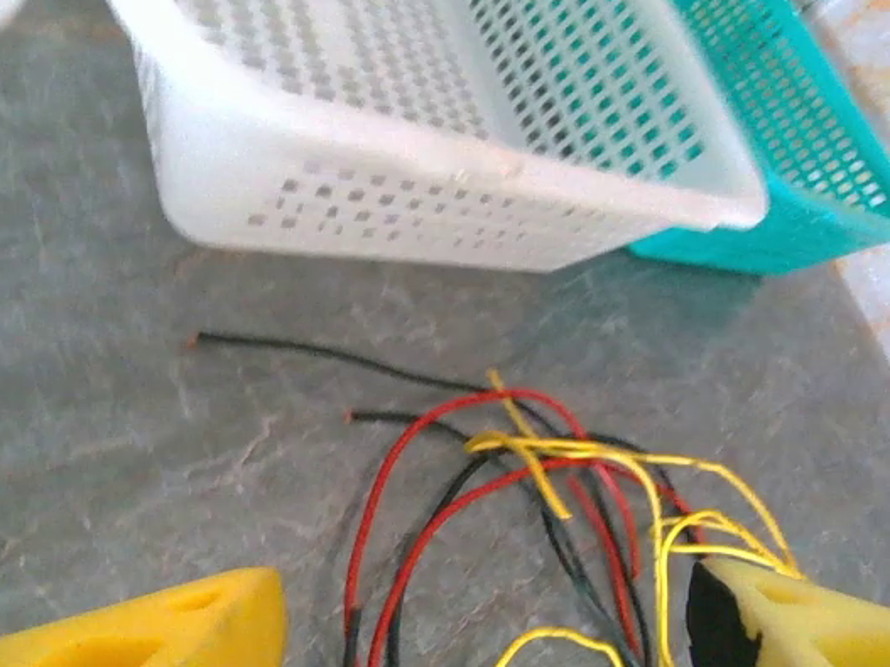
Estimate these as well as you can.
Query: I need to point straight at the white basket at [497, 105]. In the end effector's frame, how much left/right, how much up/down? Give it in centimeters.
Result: Right by 0.6 cm, up by 3.3 cm.
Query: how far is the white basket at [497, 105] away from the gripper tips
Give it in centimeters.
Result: 33.8 cm.
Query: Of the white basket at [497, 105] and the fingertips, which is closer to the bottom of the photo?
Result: The fingertips.
